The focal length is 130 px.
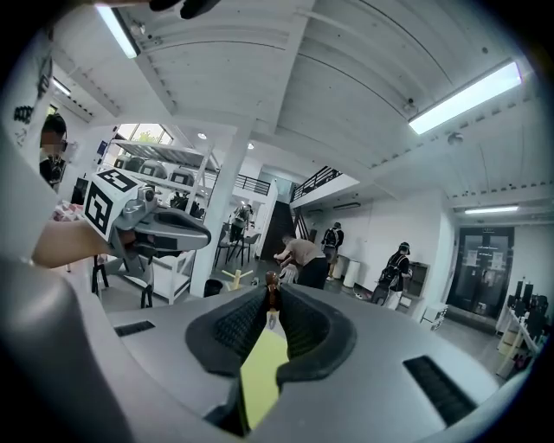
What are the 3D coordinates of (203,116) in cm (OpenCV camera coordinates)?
(-124.4, -176.5, 172.0)

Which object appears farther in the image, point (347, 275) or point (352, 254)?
point (352, 254)

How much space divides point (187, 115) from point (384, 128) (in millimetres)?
3117

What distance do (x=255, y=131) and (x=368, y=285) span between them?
4128 mm

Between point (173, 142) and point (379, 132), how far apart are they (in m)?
9.140

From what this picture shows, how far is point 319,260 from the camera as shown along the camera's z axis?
1.664 meters

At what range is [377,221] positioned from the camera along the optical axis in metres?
2.981

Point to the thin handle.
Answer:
[270, 293]

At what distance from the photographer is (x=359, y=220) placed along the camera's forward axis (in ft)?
11.934

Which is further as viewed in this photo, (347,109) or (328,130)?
(328,130)

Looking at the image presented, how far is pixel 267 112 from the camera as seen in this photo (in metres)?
1.666

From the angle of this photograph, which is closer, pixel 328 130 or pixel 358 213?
pixel 328 130

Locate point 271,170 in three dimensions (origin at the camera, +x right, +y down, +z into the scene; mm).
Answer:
(-320, -3028, 7711)

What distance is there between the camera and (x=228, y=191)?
174.8cm

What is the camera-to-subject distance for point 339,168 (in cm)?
222.1

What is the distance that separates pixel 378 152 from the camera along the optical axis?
170.4 centimetres

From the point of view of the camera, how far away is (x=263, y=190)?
7517mm

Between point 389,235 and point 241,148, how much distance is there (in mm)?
3624
